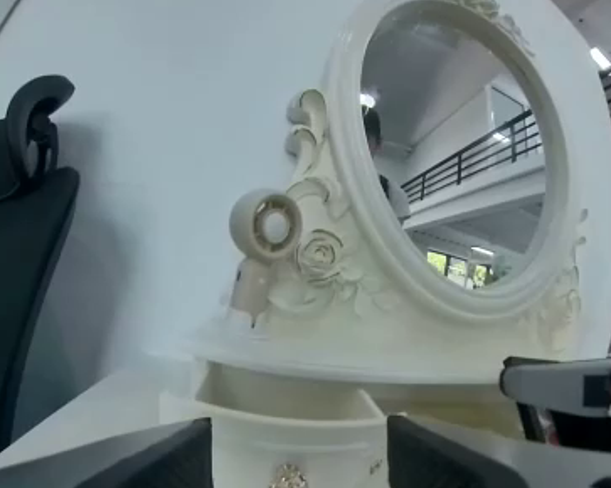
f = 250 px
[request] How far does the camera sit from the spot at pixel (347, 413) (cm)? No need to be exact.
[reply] 20
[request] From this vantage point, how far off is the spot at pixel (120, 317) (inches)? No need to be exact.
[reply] 13
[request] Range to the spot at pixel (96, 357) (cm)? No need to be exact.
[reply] 32
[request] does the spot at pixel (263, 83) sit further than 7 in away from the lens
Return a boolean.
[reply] True
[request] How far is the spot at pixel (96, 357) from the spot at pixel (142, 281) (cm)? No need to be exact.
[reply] 16
